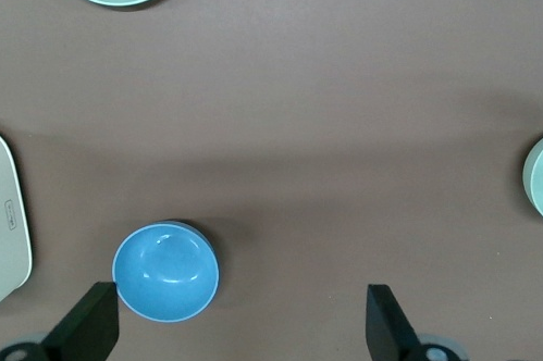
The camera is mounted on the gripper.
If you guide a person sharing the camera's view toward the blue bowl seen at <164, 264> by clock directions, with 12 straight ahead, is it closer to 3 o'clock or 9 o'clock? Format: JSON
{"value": "9 o'clock"}
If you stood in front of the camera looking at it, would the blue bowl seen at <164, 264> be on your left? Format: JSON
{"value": "no"}
